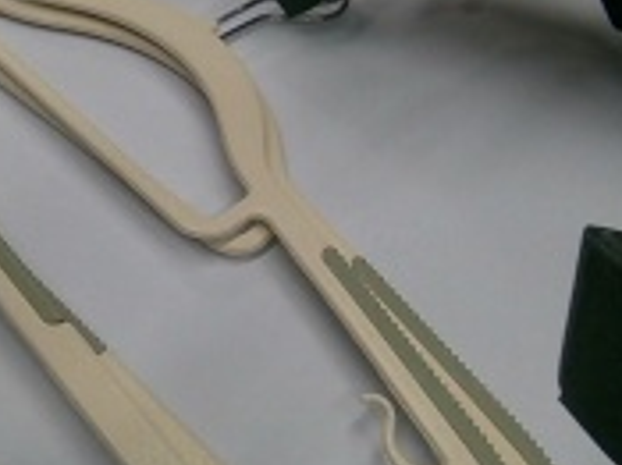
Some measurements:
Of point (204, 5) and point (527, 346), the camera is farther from point (204, 5).
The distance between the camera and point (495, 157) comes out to 28cm.
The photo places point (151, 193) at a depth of 24cm.
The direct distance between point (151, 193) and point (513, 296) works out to 11cm.
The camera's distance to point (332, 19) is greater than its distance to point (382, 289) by 9cm.
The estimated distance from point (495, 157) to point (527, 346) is 8cm.
